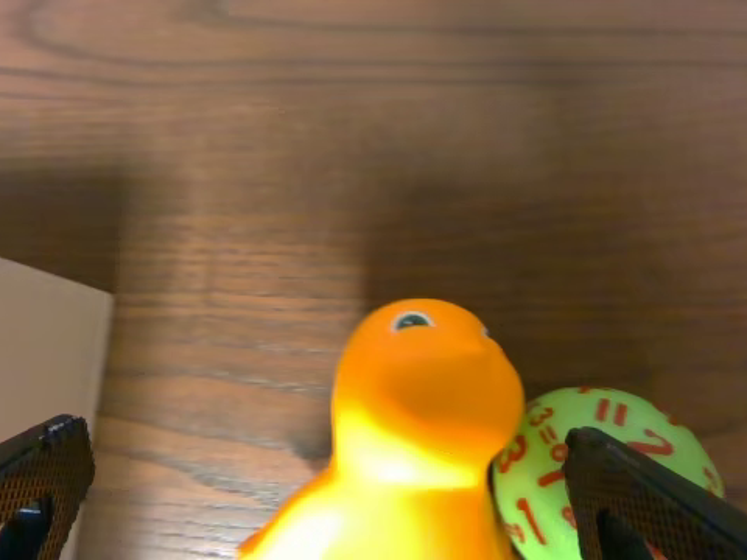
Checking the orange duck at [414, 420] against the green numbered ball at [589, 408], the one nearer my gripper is the orange duck.
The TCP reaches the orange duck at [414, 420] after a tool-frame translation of 2.7 cm right, 2.9 cm down and 4.6 cm forward.
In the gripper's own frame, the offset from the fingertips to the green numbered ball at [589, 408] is 8.1 cm right, 2.9 cm down and 5.2 cm forward.
